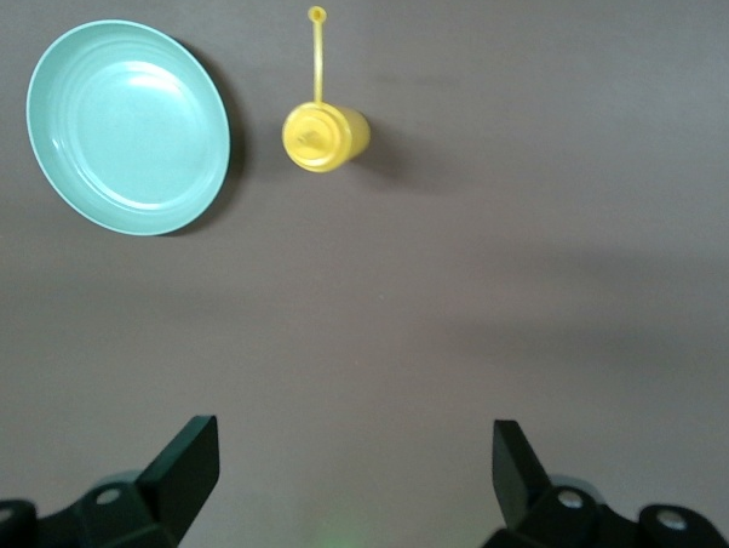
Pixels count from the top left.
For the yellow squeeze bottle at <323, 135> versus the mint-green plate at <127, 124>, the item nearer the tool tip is the yellow squeeze bottle.
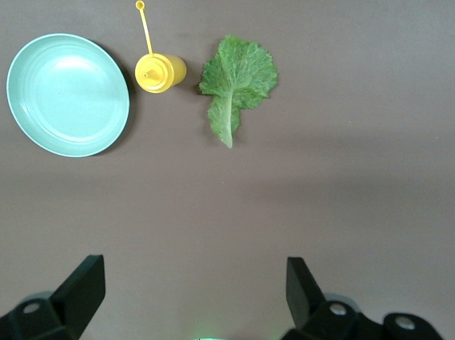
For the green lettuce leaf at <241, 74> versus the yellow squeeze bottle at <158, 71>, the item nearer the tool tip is the yellow squeeze bottle.
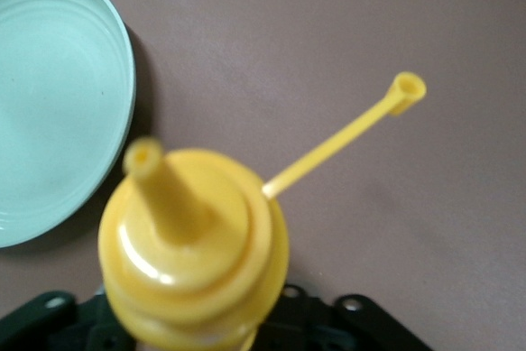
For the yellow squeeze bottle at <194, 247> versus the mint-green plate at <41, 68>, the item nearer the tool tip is the yellow squeeze bottle.
